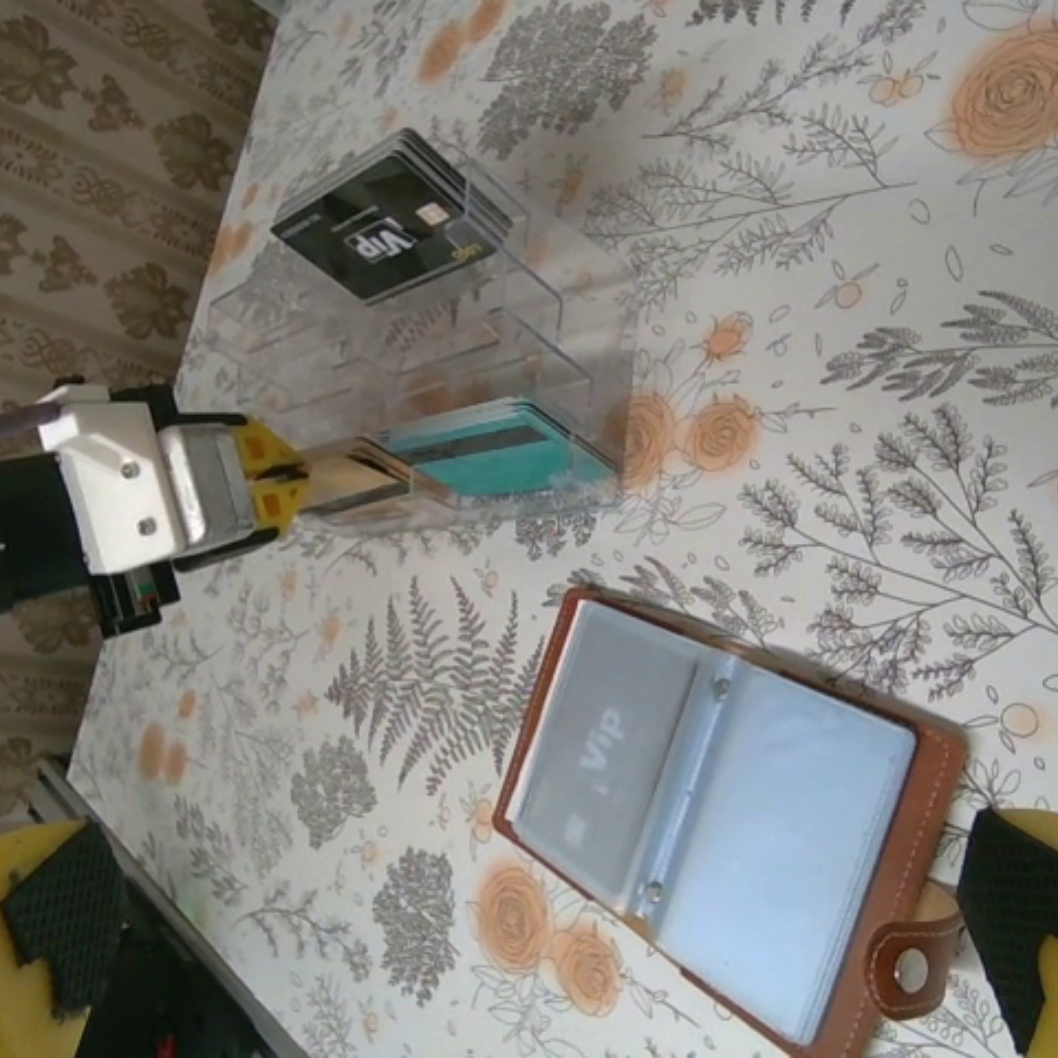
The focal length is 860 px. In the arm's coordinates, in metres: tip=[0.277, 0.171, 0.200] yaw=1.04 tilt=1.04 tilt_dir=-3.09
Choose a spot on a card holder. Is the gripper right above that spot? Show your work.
Card holder: pixel (750, 814)
Going straight down, the gripper lands at: (1039, 847)
Gap right in the picture ≈ -0.077 m
Gap up in the picture ≈ 0.012 m
Picture right, in the arm's axes = (cos(yaw), sin(yaw)) = (cos(1.04), sin(1.04)) = (0.506, 0.862)
Picture up, in the arm's axes = (-sin(yaw), cos(yaw)) = (-0.862, 0.506)
Move = gap right × picture right + gap up × picture up = -0.077 × (0.506, 0.862) + 0.012 × (-0.862, 0.506) = (-0.049, -0.060) m
Goal = tip + move = (0.277, 0.171) + (-0.049, -0.060) = (0.228, 0.111) m
Length of the move = √((-0.049)² + (-0.060)²) = 0.077 m
Lined up (within 0.02 m)? 0.077 ≥ 0.02, so no
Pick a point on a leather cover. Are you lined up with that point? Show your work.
Leather cover: pixel (891, 926)
Going straight down, the gripper lands at: (1039, 847)
Gap right in the picture ≈ -0.028 m
Gap up in the picture ≈ -0.018 m
Picture right, in the arm's axes = (cos(yaw), sin(yaw)) = (cos(1.04), sin(1.04)) = (0.506, 0.862)
Picture up, in the arm's axes = (-sin(yaw), cos(yaw)) = (-0.862, 0.506)
Move = gap right × picture right + gap up × picture up = -0.028 × (0.506, 0.862) + (-0.018) × (-0.862, 0.506) = (0.001, -0.033) m
Goal = tip + move = (0.277, 0.171) + (0.001, -0.033) = (0.278, 0.138) m
Length of the move = √(0.001² + (-0.033)²) = 0.033 m
Lined up (within 0.02 m)? 0.033 ≥ 0.02, so no
